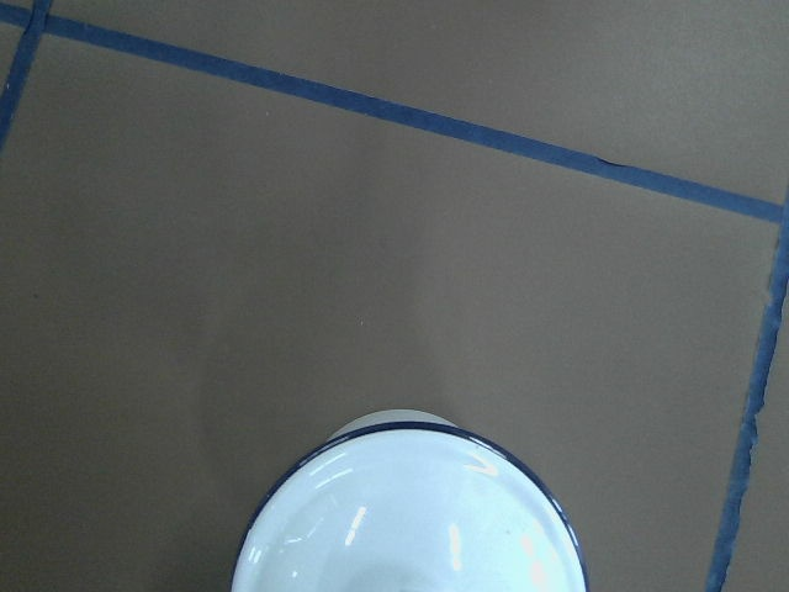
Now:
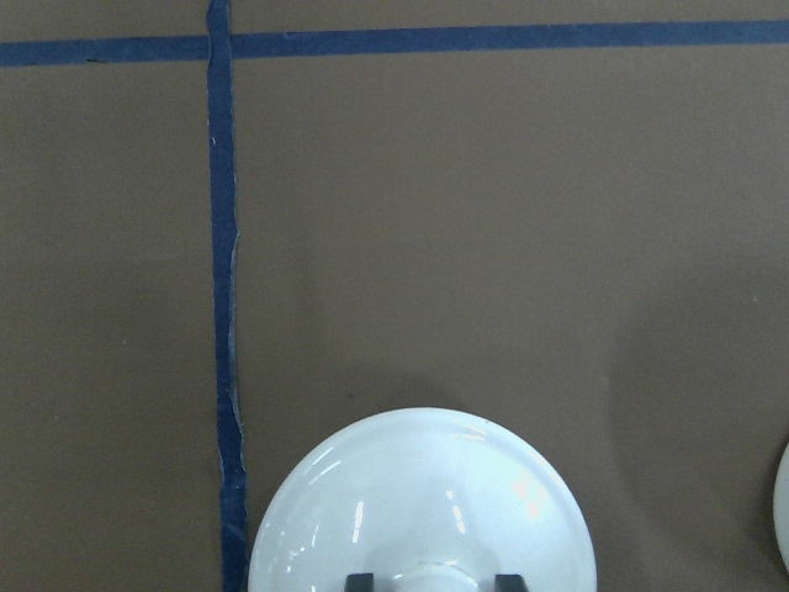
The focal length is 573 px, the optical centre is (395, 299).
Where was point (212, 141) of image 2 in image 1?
[7, 86]
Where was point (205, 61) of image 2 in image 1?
[22, 28]
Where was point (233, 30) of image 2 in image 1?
[50, 12]
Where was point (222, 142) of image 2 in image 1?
[13, 88]
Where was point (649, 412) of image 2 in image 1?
[246, 377]
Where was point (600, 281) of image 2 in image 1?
[246, 271]
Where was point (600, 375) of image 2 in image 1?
[220, 339]
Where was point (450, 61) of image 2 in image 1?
[195, 78]
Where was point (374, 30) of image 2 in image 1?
[149, 40]
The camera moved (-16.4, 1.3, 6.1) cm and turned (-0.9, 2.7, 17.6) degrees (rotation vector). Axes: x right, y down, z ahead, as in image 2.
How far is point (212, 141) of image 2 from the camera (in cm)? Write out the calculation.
In image 1: (7, 86)
Lens distortion: small
Without the rotation = (7, 86) rotated by (0.9, -2.7, -17.6) degrees = (-86, 205)
Shift in x = -86 - 212 = -298 px
Pixels from centre = -86 - 395 = -481 px
Depth = (focal length · move right - pixels from centre · move ahead) / shift = (573 · (-16.4) - (-481) · 6.1) / (-298) = (-9397.2 - (-2934.1)) / (-298) = -6463.1 / (-298) = 21.7 cm
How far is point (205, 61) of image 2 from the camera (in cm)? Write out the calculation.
In image 1: (22, 28)
Lens distortion: small
Without the rotation = (22, 28) rotated by (0.9, -2.7, -17.6) degrees = (-90, 143)
Shift in x = -90 - 205 = -295 px
Pixels from centre = -90 - 395 = -485 px
Depth = (focal length · move right - pixels from centre · move ahead) / shift = (573 · (-16.4) - (-485) · 6.1) / (-295) = (-9397.2 - (-2958.5)) / (-295) = -6438.7 / (-295) = 21.8 cm
